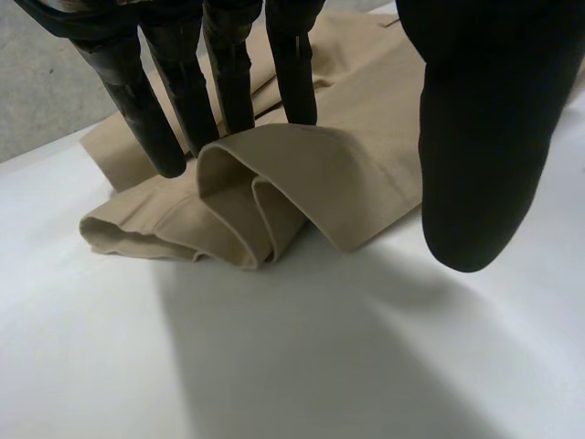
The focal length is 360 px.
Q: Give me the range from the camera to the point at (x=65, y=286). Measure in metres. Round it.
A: approximately 0.30 metres
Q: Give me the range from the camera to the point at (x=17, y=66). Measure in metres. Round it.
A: approximately 0.57 metres
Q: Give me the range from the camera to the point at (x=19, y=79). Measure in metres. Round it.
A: approximately 0.58 metres
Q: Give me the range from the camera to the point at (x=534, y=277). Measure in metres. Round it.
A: approximately 0.20 metres
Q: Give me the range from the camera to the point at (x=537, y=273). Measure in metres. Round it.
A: approximately 0.21 metres
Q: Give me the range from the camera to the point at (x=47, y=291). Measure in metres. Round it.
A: approximately 0.30 metres
